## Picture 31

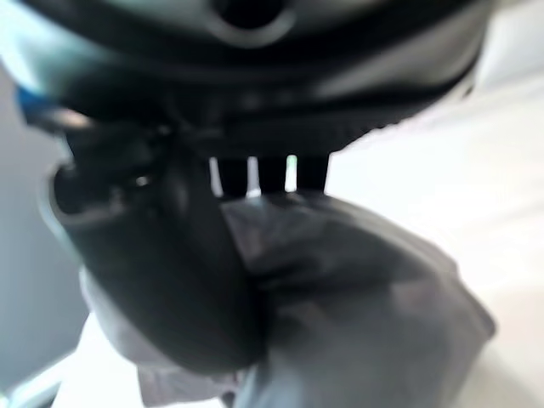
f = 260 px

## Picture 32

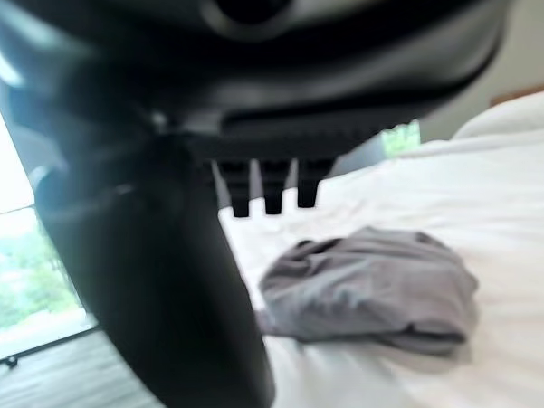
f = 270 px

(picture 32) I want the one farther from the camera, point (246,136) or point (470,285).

Point (470,285)

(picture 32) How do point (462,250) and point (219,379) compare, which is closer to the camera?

Point (219,379)

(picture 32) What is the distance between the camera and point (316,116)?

6.1 cm

